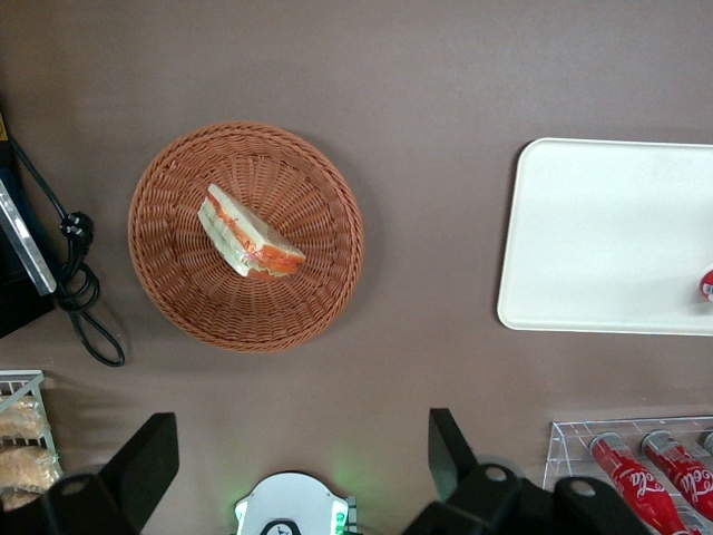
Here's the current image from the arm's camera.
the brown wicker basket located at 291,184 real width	11.5 inches
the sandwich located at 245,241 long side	5.6 inches
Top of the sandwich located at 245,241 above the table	4.4 inches
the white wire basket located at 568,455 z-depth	27.2 inches
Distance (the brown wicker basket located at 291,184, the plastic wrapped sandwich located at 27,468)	22.7 inches
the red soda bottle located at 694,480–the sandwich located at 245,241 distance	26.7 inches
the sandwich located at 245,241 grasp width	2.7 inches
